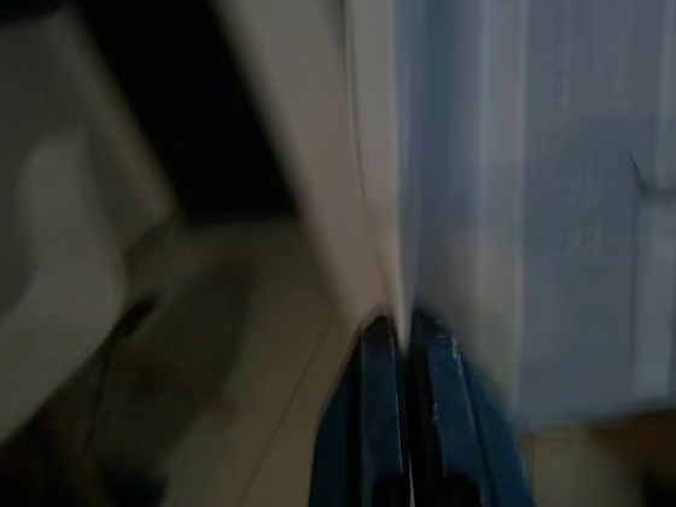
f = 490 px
- From where this photo was taken, how far away is the pale sheet at <564, 186>? Use cm.
- Approximately 12.0 centimeters.
- Tell me how far into the scene the spot at <339, 409> sits, measured from the camera. Use cm.
- Approximately 7.7 centimeters.
- what is distance of the spot at <372, 436> to the camera
Use cm.
- Approximately 7.2 centimeters.
- Is the spot at <575, 108> out past 30 centimeters from the camera? True or false?
- False.
- Check: the spot at <588, 500> nearer than 54 centimeters to camera? True or false?
- False.
- Which object lies further away from the lens, the spot at <619, 153> or the spot at <29, 360>?
- The spot at <29, 360>.
- Compute the depth of the spot at <396, 343> in camera coordinates. Use cm.
- Approximately 8.7 centimeters.
- Judging from the image, how far is the pale sheet at <564, 186> from the spot at <575, 108>? Use cm.
- Approximately 1.9 centimeters.
